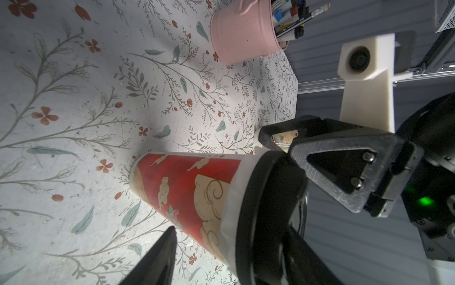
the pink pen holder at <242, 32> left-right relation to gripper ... right
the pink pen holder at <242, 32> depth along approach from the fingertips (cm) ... 24.4
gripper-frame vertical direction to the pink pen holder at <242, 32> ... up
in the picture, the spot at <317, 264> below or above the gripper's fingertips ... below
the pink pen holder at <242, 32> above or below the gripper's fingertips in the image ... above
